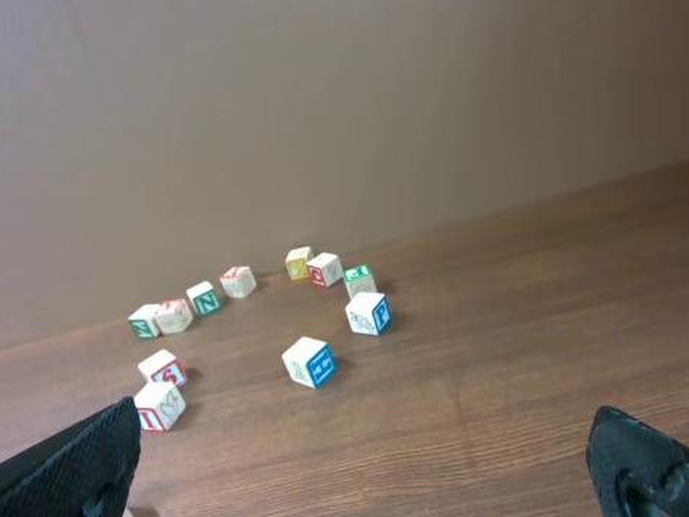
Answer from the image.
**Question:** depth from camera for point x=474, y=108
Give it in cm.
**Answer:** Maybe 57.0 centimeters.

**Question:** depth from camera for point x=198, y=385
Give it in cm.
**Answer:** Maybe 45.6 centimeters.

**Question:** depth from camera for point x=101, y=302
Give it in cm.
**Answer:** Maybe 66.2 centimeters.

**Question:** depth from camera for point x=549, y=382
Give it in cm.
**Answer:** Maybe 33.2 centimeters.

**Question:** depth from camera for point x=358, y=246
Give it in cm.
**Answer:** Maybe 64.2 centimeters.

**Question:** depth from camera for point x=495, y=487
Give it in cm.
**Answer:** Maybe 27.2 centimeters.

